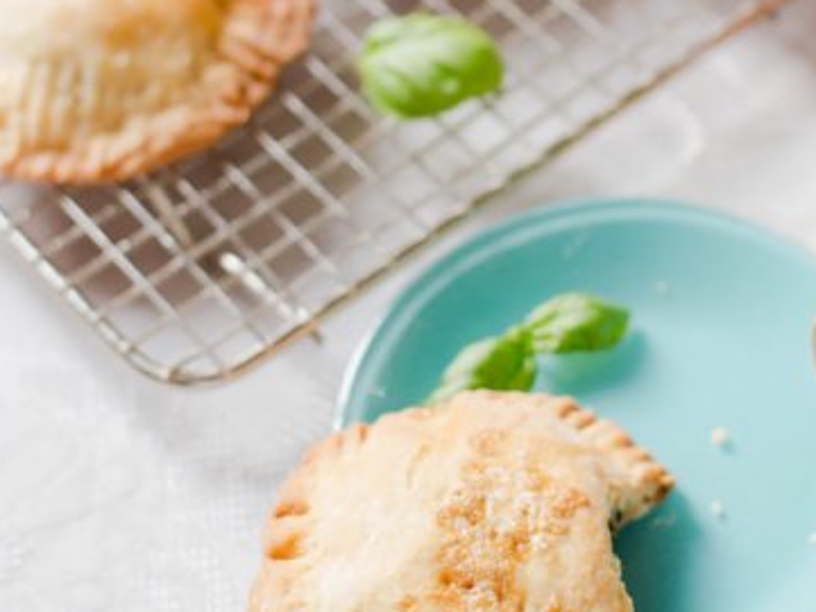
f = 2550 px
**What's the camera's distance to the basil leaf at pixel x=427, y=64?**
approx. 30.1 in

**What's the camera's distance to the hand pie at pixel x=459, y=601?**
approx. 26.0 in

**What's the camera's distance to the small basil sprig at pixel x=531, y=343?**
approx. 29.0 in

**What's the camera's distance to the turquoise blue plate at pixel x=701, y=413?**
approx. 29.3 in

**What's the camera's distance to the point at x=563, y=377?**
approx. 29.6 in

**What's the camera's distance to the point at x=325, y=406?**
approx. 29.7 in

